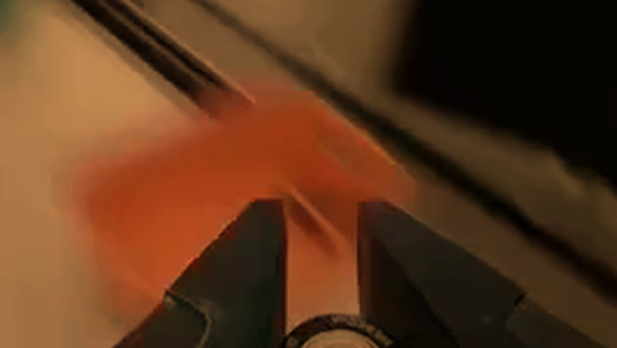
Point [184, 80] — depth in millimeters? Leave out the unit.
500
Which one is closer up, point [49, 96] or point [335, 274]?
point [335, 274]
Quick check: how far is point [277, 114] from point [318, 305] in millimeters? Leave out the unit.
108
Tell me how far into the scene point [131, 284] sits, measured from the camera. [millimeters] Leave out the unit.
315
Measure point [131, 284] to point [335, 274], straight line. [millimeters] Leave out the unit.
122
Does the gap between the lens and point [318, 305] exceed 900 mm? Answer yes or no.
No.
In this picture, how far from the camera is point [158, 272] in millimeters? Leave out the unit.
381
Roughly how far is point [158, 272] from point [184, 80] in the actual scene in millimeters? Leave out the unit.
164
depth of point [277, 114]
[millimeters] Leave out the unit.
423
